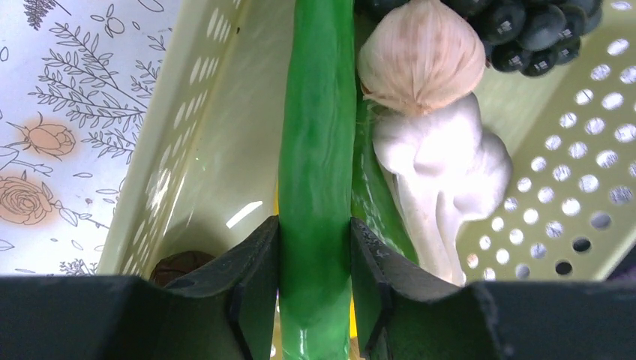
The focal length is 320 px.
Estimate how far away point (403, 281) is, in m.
0.075
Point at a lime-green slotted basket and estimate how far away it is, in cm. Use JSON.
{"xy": [199, 143], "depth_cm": 17.1}
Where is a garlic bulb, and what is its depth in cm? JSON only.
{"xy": [422, 55], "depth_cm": 12.6}
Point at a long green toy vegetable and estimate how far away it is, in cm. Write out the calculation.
Position in the image: (315, 127)
Endpoints: (278, 178), (351, 180)
Apparent size = √((351 - 278)² + (180 - 178)²) = 73 px
Real size ≈ 2.9 cm
Distance from the camera = focal length × real size / apparent size = 320 × 2.9 / 73 = 12.7 cm
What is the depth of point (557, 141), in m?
0.191
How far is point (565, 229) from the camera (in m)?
0.173
